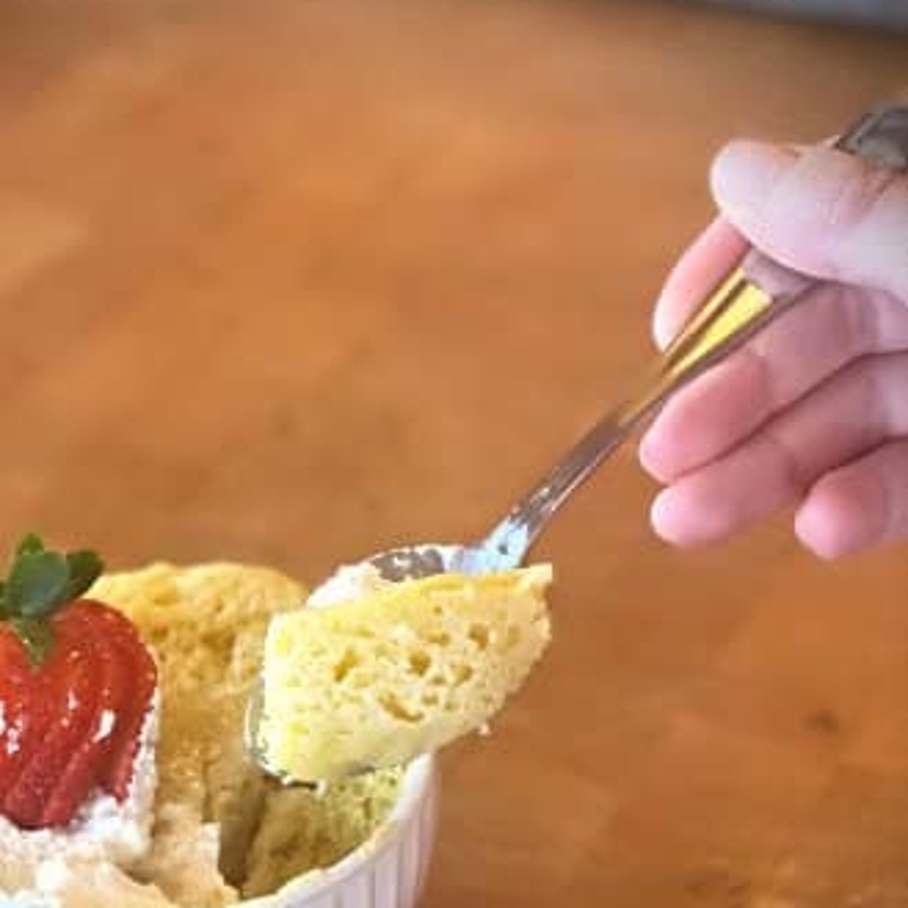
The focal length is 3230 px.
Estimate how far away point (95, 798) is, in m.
0.569
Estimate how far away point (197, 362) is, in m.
0.815
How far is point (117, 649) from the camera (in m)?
0.570
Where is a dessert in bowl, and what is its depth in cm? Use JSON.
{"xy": [136, 815], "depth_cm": 56.9}
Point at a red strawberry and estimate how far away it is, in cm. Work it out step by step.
Location: (28, 688)
Endpoints: (26, 539), (40, 826)
Apparent size = sqrt((40 - 26)^2 + (826 - 539)^2) = 287 px
Physical size: about 5.0 cm
Distance from the camera = focal length * physical size / apparent size = 3230 * 5.0 / 287 = 56.3 cm
